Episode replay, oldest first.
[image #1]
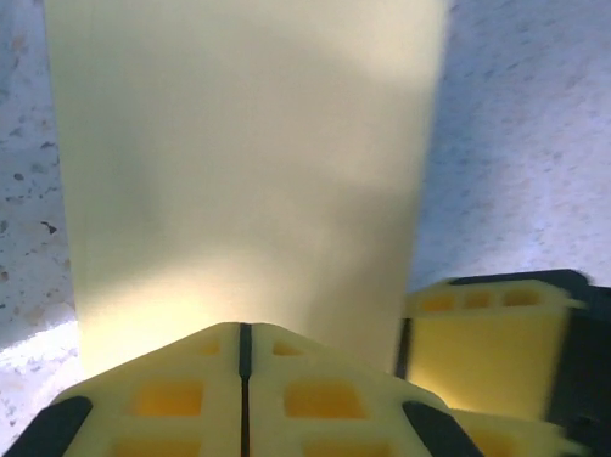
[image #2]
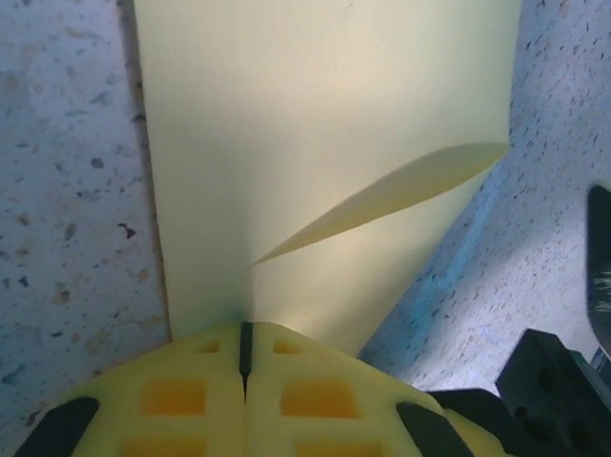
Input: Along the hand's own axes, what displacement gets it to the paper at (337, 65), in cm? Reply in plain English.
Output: To touch the paper at (337, 65), the robot must shift its gripper 2 centimetres to the right, 5 centimetres up and 1 centimetre forward.
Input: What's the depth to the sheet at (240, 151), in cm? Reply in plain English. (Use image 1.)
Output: Judging by eye, the sheet at (240, 151) is 12 centimetres from the camera.
